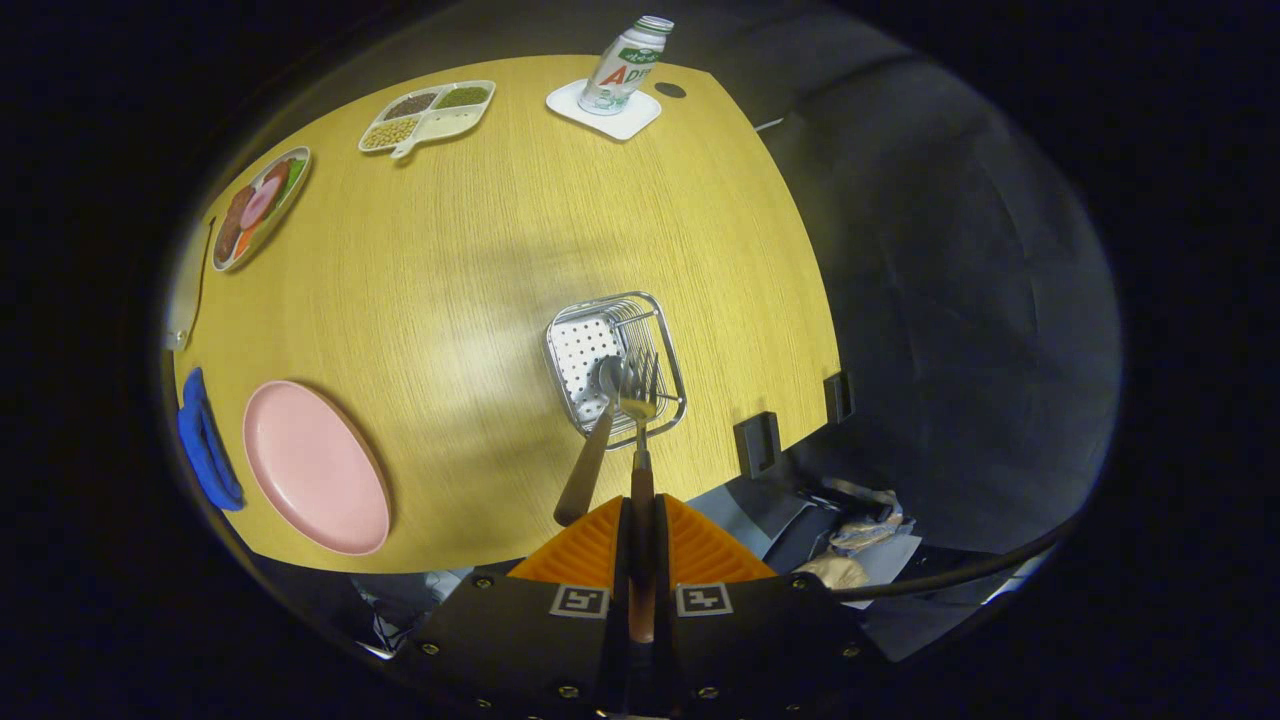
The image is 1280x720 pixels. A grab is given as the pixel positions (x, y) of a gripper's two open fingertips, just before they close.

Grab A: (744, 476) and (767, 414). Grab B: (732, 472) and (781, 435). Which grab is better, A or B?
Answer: B

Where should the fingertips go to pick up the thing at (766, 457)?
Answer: [[727, 457], [782, 434]]

